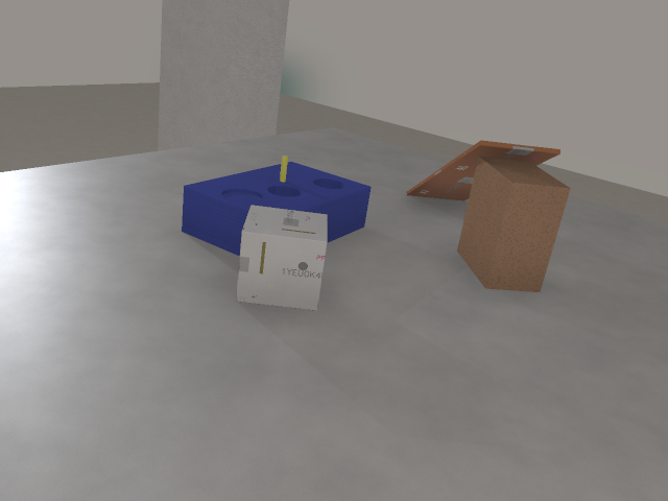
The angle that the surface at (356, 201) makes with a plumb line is 0 deg.
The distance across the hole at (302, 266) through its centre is 7 mm.
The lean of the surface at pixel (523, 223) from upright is 0 deg.
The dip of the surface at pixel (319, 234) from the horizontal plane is 0 deg.
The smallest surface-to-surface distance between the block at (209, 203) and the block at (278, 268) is 6 mm.
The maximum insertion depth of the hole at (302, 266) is 12 mm.
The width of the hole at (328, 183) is 33 mm.
